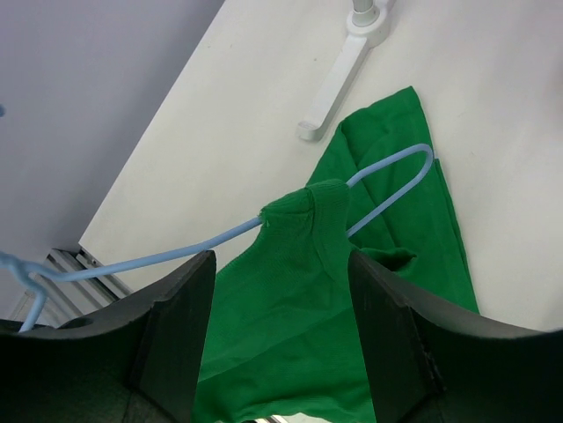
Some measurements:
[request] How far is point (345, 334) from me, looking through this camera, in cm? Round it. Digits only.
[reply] 35
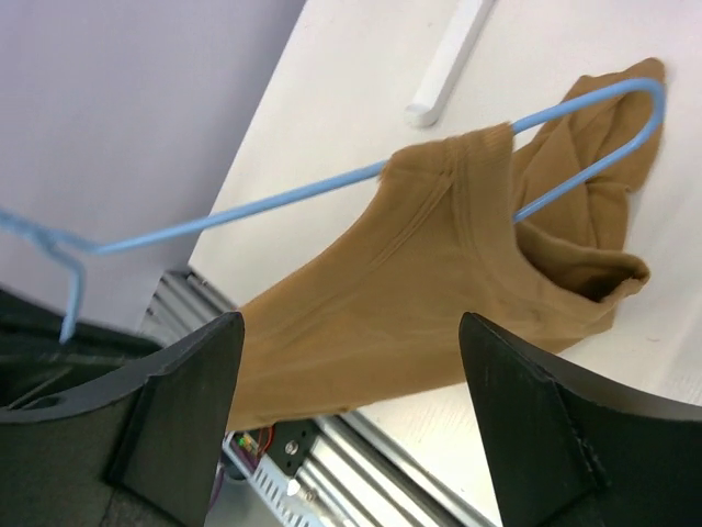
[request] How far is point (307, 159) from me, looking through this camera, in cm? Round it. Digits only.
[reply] 58
